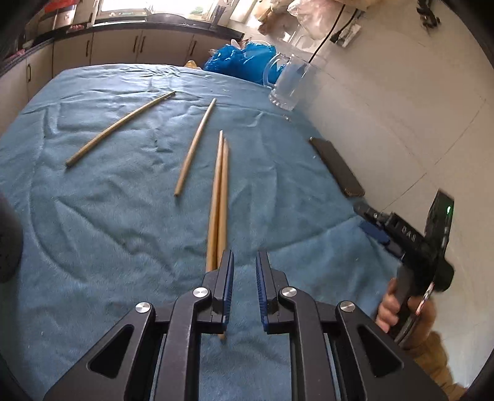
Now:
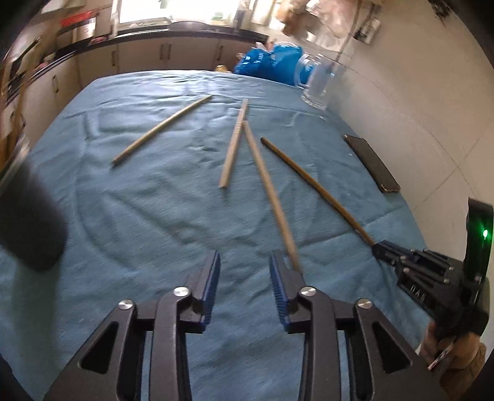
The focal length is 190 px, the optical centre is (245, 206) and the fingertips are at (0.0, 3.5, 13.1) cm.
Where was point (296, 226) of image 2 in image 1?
[250, 234]
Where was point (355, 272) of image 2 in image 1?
[313, 282]
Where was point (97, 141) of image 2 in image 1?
[54, 140]
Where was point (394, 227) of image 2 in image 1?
[355, 233]
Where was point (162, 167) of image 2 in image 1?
[114, 169]
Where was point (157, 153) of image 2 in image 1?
[111, 155]
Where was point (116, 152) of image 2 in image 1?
[70, 152]
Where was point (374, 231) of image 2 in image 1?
[335, 237]
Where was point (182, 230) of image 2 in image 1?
[129, 240]
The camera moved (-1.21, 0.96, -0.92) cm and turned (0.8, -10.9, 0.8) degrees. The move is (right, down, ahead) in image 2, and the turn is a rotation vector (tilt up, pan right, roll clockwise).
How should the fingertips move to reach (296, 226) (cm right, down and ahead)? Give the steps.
Match in image 1: (250, 234)
Lens distortion: small
Corrected for the turn = (250, 234) rotated by (-0.8, 10.9, -0.8) degrees = (287, 237)
Shift in y = 237 - 226 = 11 px
Pixels from centre = 237 - 206 = 31 px
Depth = (focal length × move down - pixels from centre × move ahead) / shift = (190 × 0.96 - 31 × (-0.92)) / 11 = (182.4 - (-28.52)) / 11 = 210.92 / 11 = 19.2 cm
Right of the camera ≈ 5.3 cm
Down from the camera ≈ 2.1 cm
From the fingertips = (right, down, depth) - fingertips = (5.3, 2.1, 19.2) - (0.0, 3.5, 13.1) = (5.3, -1.4, 6.1) cm
Between the fingers? no
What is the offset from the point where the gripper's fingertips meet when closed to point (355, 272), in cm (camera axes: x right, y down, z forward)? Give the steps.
Match in image 1: (313, 282)
Lens distortion: too large to triangulate
Estimated depth ≈ 17.3 cm
Right of the camera ≈ 12.0 cm
Down from the camera ≈ 7.2 cm
From the fingertips = (right, down, depth) - fingertips = (12.0, 7.2, 17.3) - (0.0, 3.5, 13.1) = (12.0, 3.7, 4.2) cm
Between the fingers? no
